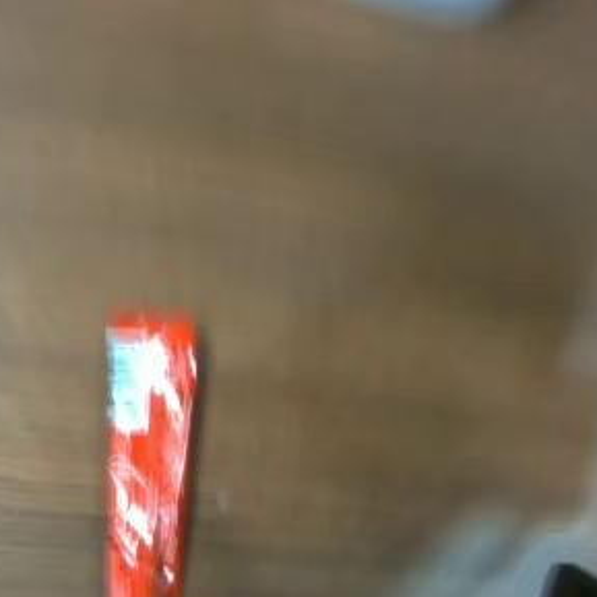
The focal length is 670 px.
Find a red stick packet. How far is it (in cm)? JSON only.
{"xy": [149, 341], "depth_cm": 25.0}
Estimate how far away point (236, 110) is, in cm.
26.9
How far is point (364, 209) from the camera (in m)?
0.28
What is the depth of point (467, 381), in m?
0.29
